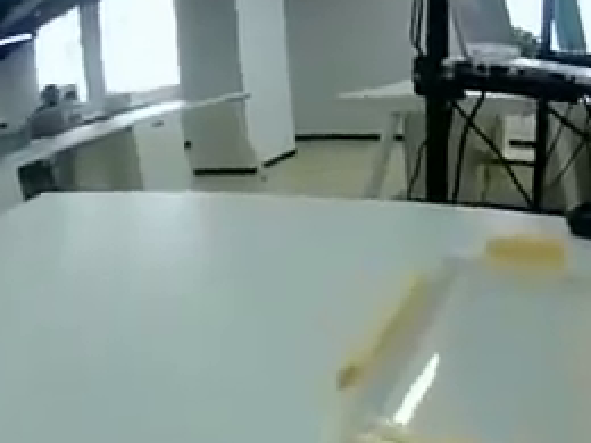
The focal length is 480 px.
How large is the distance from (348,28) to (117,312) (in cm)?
455.9

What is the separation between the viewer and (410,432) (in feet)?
0.64

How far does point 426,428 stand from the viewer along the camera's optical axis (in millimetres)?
195

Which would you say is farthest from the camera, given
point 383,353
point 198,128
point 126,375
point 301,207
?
point 198,128

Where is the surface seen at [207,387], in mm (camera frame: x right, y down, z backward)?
(-53, 91, -259)

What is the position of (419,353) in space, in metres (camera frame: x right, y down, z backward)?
(0.067, 0.072, -0.250)

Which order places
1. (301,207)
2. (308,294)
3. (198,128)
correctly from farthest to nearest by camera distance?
1. (198,128)
2. (301,207)
3. (308,294)

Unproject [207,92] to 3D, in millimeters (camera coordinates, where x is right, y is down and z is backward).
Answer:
(-807, -1149, -4113)

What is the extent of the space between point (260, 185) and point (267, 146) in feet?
2.23

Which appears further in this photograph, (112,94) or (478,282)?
(112,94)

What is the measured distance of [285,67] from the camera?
13.753 feet

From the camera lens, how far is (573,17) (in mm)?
1006

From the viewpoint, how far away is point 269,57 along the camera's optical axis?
4.01 m

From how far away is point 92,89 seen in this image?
5.32 metres

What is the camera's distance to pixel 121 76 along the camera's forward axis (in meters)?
5.25

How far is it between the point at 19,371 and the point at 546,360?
0.36m

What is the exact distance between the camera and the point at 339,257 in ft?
1.30

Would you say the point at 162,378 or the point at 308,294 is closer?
the point at 162,378

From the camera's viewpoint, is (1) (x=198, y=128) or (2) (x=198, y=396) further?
(1) (x=198, y=128)

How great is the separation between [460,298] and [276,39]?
412.7 cm

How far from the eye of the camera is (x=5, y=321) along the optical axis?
15.42 inches

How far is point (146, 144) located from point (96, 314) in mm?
2494

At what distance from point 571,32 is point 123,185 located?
8.176 ft
